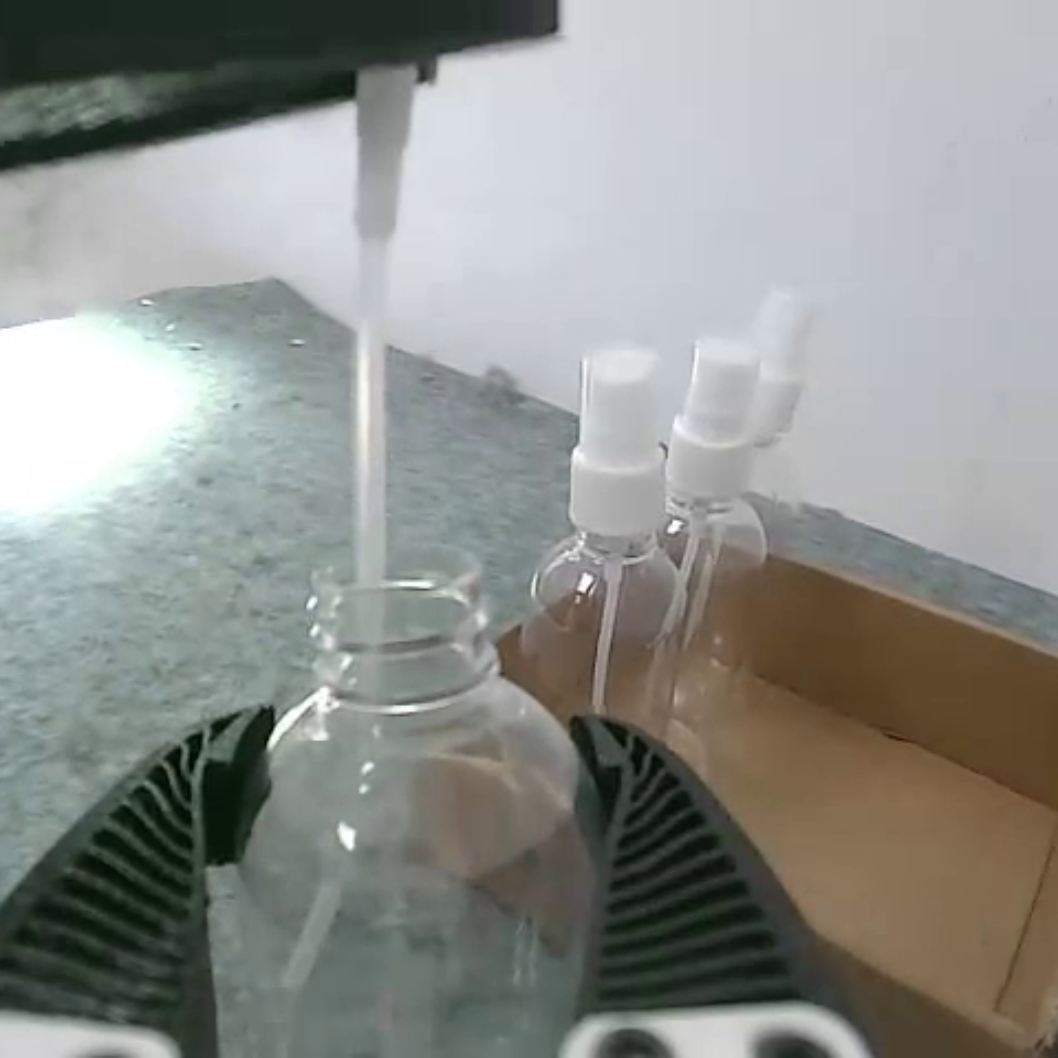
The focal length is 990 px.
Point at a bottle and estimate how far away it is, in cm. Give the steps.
Location: (415, 871)
Edge pixels: (261, 804), (596, 804)
Size in the image = 596 − 261 = 335 px
Actual size ≈ 3.8 cm
Distance = focal length × actual size ÷ size in the image = 990 × 3.8 ÷ 335 = 11.2 cm
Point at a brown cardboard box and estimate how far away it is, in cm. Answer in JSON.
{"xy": [920, 765], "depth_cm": 32.6}
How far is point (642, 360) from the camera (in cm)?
22.6
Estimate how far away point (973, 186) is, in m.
0.403
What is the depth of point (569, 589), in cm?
24.6
